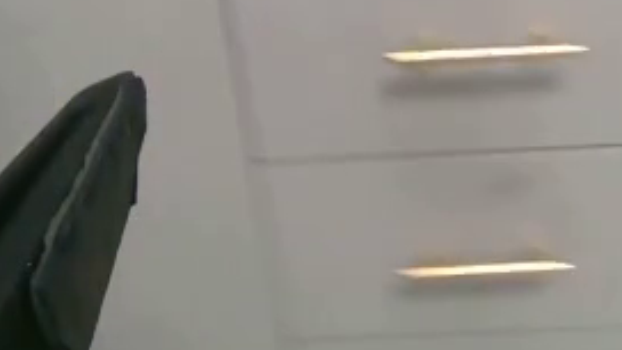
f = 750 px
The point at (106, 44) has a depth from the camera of 62 cm.
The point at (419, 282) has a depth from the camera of 75 cm.
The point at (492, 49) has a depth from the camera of 59 cm.
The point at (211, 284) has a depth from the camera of 78 cm.
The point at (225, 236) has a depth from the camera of 74 cm.
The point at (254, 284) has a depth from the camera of 78 cm.
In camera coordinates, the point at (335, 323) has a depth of 79 cm.
